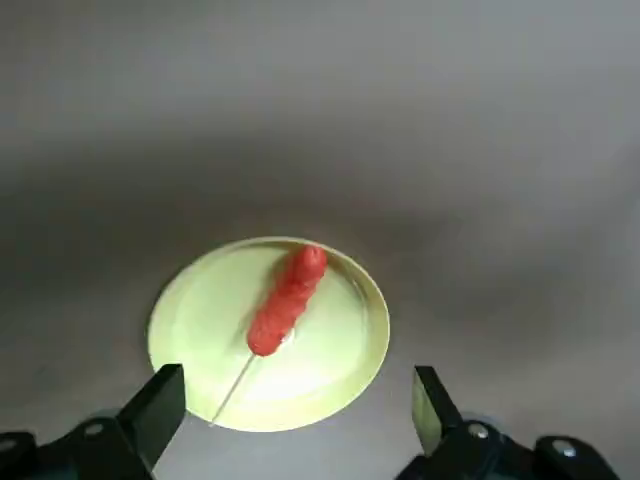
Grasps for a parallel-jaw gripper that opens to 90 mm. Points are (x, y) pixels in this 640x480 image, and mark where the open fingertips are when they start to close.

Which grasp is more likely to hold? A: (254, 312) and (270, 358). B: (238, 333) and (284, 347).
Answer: B

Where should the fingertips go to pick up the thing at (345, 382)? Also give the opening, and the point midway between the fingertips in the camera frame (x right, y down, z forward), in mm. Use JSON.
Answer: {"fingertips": [[238, 322], [285, 349]], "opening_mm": 46, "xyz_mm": [-47, 72, 311]}

